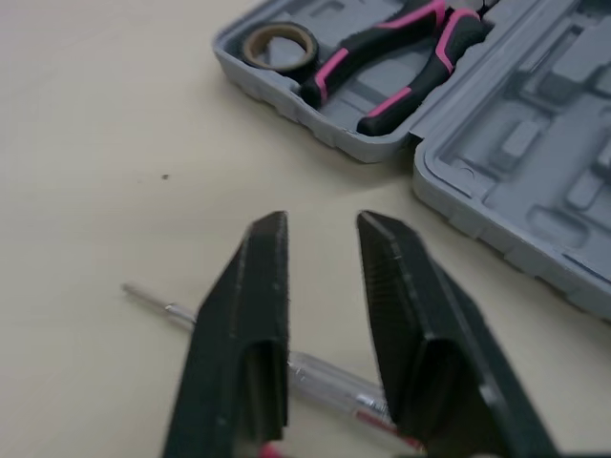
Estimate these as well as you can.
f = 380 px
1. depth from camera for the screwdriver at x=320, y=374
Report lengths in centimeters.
13.5 centimetres
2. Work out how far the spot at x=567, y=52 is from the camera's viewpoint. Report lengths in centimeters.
20.0 centimetres
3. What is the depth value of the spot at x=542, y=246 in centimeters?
14.4 centimetres
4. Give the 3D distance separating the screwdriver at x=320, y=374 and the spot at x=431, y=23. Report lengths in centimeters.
20.8 centimetres
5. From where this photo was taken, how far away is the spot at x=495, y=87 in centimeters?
18.6 centimetres
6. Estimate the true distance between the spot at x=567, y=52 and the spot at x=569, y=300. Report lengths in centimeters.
14.0 centimetres
